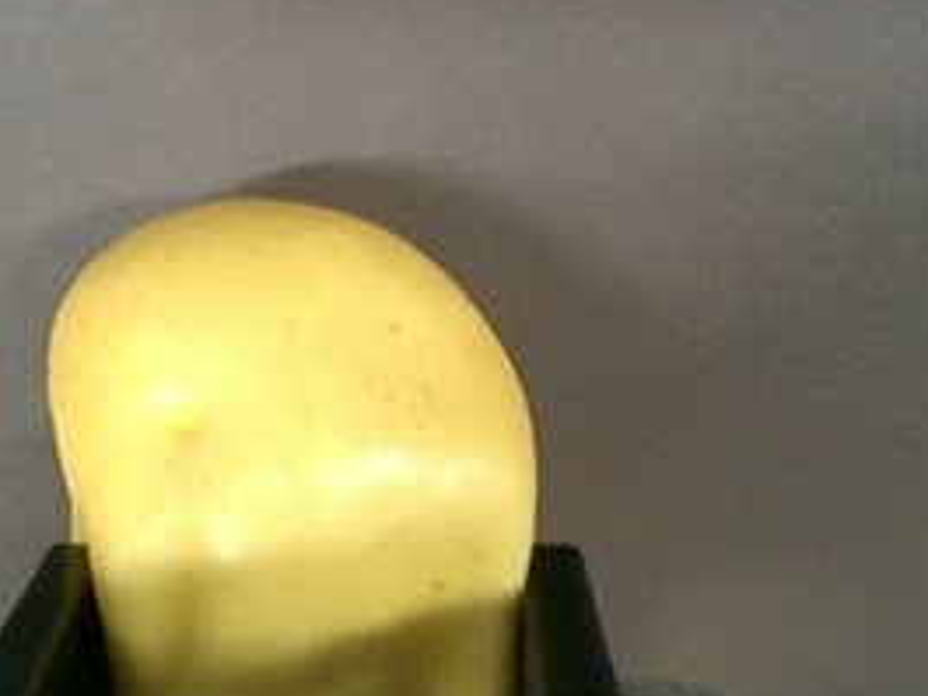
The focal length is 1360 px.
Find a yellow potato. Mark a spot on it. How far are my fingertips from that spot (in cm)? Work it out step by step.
Where the fingertips would meet: at (314, 677), depth ≈ 16.4 cm
Yellow potato: at (292, 410), depth ≈ 14.2 cm
Ahead = object depth - fingertip depth = 14.2 - 16.4 = -2.2 cm
Right of the fingertips ≈ -0.1 cm
Down from the fingertips ≈ -3.6 cm
Total distance = √(ahead² + right² + down²) = √((-2.2)² + (-0.1)² + (-3.6)²) = 4.2 cm
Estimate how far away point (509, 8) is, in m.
0.168
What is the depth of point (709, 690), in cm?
19.3
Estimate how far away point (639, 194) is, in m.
0.175
